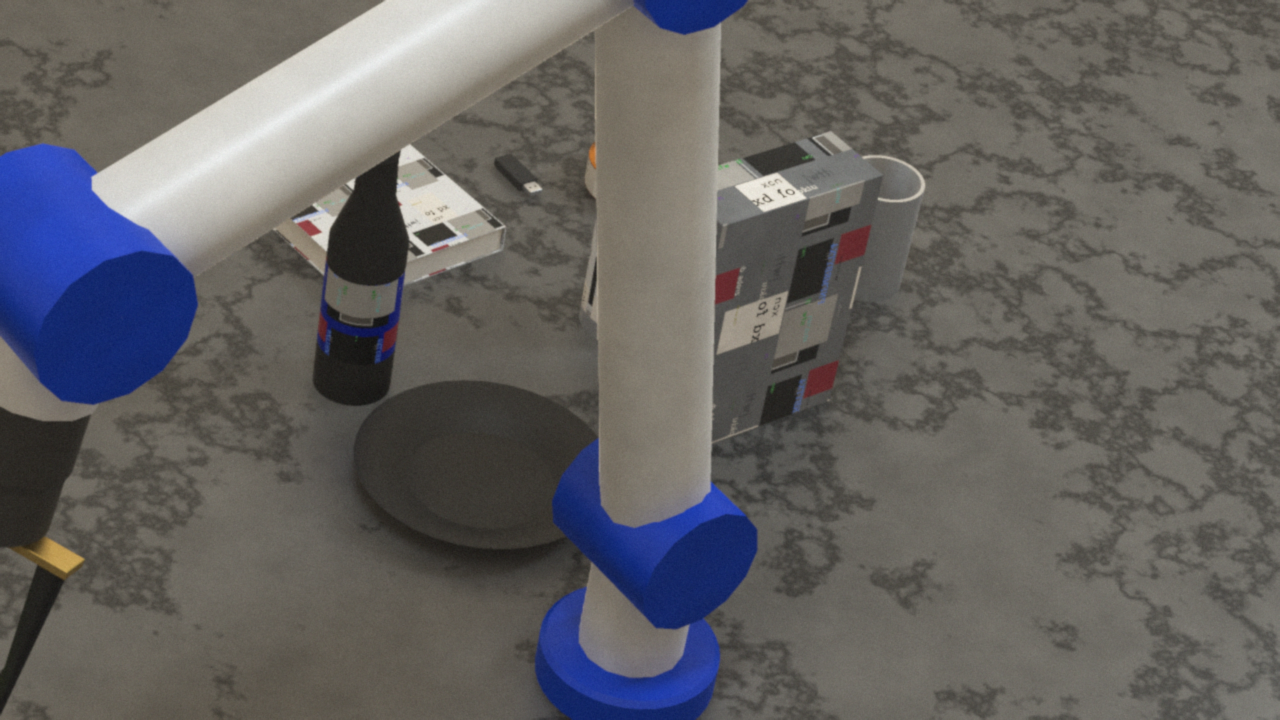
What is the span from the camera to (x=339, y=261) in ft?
7.880

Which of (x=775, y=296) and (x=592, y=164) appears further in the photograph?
(x=592, y=164)

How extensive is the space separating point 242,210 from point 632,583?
0.523 meters

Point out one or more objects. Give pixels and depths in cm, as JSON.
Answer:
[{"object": "plate", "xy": [470, 461], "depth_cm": 243.9}, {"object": "bottle", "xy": [362, 291], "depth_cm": 240.9}]

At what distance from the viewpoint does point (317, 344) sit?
97.16 inches

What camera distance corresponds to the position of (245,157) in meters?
1.722

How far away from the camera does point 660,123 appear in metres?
1.905

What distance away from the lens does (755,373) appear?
248.6cm

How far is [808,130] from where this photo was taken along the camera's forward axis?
2874 mm

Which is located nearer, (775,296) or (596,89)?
(596,89)

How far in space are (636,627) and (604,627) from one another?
2.5 cm

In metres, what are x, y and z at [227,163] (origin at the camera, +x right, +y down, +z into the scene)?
(-0.218, -0.104, 1.719)

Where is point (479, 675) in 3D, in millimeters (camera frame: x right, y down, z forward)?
(-112, 220, 2265)

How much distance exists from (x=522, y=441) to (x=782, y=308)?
8.71 inches

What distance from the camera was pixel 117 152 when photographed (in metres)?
2.689

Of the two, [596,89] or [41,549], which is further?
[596,89]

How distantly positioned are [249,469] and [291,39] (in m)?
0.589

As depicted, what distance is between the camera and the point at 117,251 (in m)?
1.668
